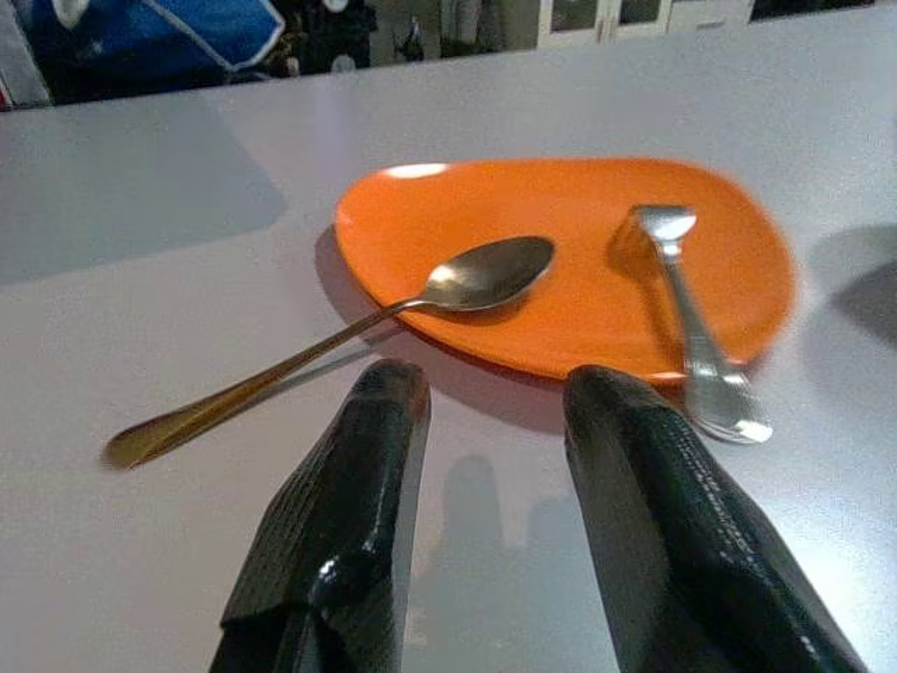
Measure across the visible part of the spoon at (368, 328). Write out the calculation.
Real span ~ 17.0 cm
Opposite edges: (110, 442), (553, 247)
Apparent span = sqrt((553 - 110)**2 + (442 - 247)**2) = 484 px
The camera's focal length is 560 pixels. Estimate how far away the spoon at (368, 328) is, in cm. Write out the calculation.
Depth = focal length * real span / apparent span = 560 * 17.0 / 484 = 19.7 cm
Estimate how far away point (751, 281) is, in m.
0.217
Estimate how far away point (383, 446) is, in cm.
7.0
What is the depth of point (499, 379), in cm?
18.7
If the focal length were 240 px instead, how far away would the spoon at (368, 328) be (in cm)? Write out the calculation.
Depth = focal length * real span / apparent span = 240 * 17.0 / 484 = 8.4 cm
